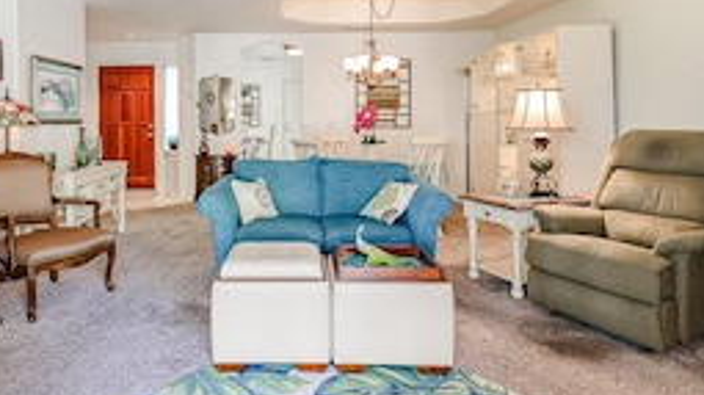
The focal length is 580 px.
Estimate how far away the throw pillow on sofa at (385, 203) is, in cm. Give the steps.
Edges: (411, 181), (373, 220)
Physical size ≈ 34.1 cm
Size in pixels = √((411 − 373)² + (220 − 181)²) = 54 px
Depth = focal length × physical size / size in pixels = 580 × 34.1 / 54 = 366.3 cm
